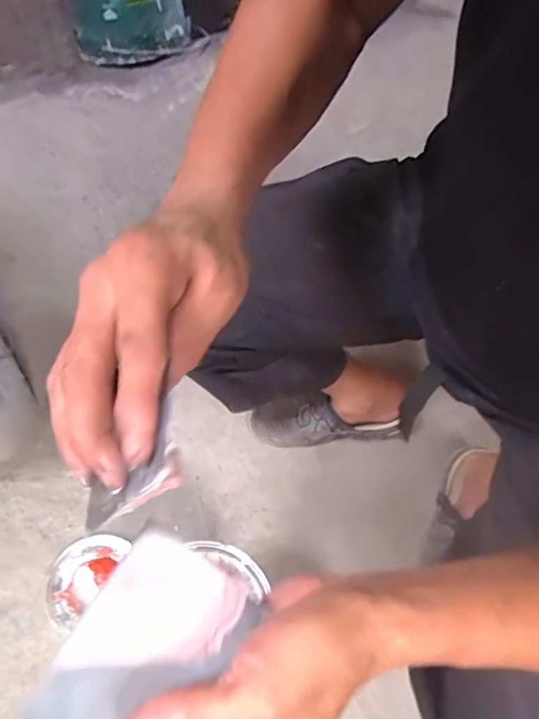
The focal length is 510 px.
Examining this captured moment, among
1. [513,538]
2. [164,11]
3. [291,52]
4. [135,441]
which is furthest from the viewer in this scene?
[164,11]

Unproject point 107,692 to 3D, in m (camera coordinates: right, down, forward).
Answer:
(-0.077, 0.160, 0.211)

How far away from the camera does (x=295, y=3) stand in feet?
1.148

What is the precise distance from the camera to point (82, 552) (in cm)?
72.4

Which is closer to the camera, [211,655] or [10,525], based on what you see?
[211,655]

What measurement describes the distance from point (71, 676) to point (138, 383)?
14.7cm

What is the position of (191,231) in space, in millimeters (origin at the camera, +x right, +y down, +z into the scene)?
(-38, -55, 247)

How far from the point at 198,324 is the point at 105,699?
0.184 meters

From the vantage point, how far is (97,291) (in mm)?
231

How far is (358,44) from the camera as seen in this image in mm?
398

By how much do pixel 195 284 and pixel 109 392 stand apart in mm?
66

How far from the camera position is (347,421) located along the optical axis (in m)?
0.825

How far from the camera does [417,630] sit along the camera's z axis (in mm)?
226

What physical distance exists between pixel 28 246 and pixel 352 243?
2.570 feet

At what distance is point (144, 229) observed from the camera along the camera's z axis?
23.6 centimetres

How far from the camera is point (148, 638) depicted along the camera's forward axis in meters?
0.227

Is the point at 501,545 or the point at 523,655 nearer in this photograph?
the point at 523,655

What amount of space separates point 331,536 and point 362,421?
0.191 meters

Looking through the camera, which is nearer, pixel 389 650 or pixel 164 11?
pixel 389 650

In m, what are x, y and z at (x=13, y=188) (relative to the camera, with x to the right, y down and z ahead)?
(-0.559, -0.347, 1.122)

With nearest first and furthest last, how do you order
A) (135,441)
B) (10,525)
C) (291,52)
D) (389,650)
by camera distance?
(135,441)
(389,650)
(291,52)
(10,525)

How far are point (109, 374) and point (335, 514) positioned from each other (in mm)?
647

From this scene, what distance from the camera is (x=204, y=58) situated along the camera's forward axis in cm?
142.3
